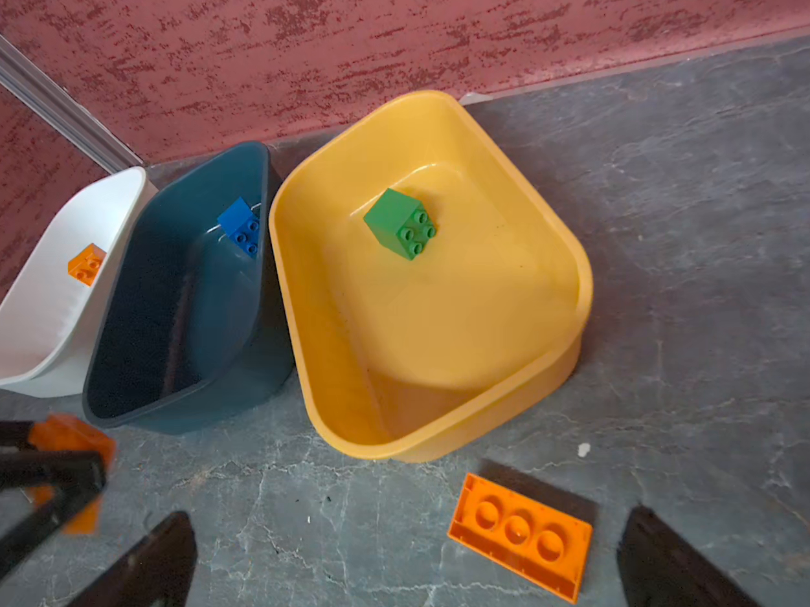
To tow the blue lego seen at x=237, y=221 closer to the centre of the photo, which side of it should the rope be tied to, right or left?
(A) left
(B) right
B
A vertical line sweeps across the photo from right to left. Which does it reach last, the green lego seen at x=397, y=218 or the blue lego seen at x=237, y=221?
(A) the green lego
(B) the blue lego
B
